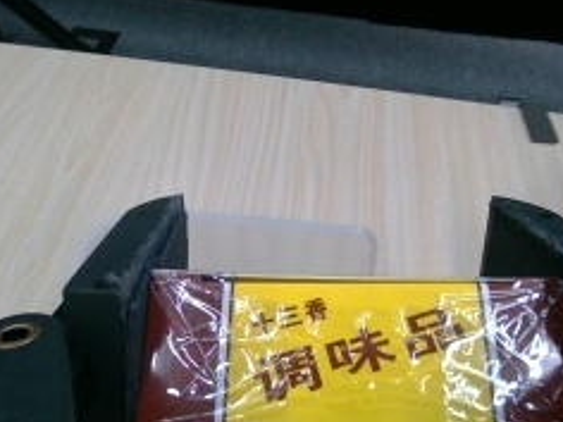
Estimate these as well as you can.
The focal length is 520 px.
Seen from the camera, the point at [77, 56] lies at a depth of 0.44 meters.
As the crow flies, the point at [382, 25] to the point at [320, 17] is 0.23 meters.
Between the point at [299, 365] and the point at [292, 98], the distance is 0.37 meters.
In the real scene, the point at [268, 32] and the point at [77, 56] are separated by 1.27 meters, point to point.
In terms of distance to the camera, between the point at [320, 17] and the point at [292, 98] the larger belongs to the point at [320, 17].
The estimated depth of the point at [268, 32] from the camera is 1.63 meters.
The distance between the lens and the point at [299, 365] is 0.07 meters.
Of the point at [497, 184] and the point at [382, 25], the camera is farther from the point at [382, 25].
